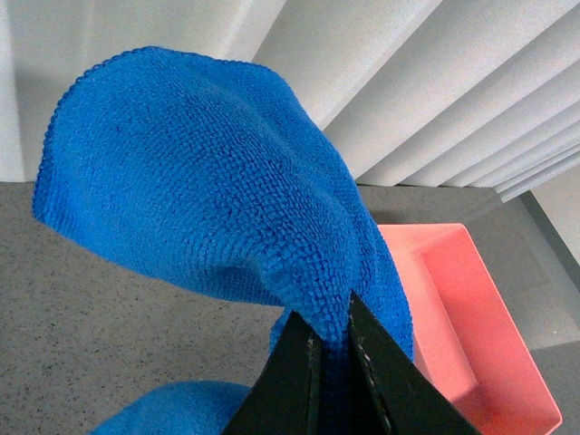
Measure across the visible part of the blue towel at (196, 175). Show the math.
Real size ~ 14.1 cm
Edge pixels: (74, 84), (411, 338)
Size in the image = sqrt((411 - 74)**2 + (338 - 84)**2) = 422 px
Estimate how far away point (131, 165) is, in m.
0.102
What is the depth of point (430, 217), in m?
0.743
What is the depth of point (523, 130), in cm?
65.7
